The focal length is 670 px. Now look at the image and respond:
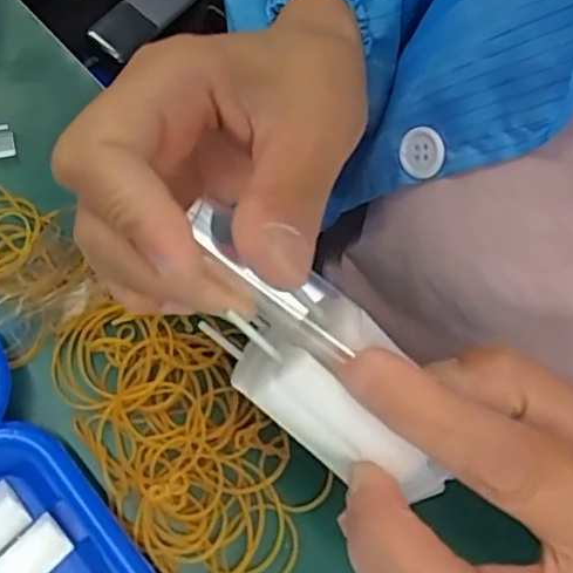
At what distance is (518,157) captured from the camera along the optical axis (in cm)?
24.6

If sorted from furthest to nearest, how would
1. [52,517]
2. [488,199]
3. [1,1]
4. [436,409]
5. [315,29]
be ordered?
[1,1] > [52,517] > [488,199] > [315,29] > [436,409]

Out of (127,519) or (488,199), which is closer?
(488,199)

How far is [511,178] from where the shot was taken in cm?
25.1

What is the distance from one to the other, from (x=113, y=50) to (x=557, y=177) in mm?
470

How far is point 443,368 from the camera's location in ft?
0.708

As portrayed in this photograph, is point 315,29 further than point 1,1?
No

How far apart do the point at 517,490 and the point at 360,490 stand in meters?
0.037

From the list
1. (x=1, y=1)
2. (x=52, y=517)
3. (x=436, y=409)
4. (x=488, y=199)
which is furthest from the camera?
(x=1, y=1)

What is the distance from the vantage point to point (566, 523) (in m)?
0.177

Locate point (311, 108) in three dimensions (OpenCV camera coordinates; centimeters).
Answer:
(0.7, -5.0, 18.6)

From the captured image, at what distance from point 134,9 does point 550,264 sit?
0.494 metres

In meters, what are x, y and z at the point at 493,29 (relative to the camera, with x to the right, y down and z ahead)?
(0.071, -0.089, 0.233)

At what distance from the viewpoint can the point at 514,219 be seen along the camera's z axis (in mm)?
256

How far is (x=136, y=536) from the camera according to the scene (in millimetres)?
299

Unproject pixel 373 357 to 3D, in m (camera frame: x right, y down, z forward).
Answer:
(0.021, 0.017, 0.179)

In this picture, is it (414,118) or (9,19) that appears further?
(9,19)

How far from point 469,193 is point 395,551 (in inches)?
5.33

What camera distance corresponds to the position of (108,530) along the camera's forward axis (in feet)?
0.939

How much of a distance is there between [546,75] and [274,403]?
0.460 feet

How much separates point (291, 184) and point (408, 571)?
9.4 centimetres

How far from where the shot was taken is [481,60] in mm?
238

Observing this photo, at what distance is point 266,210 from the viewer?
16.1cm
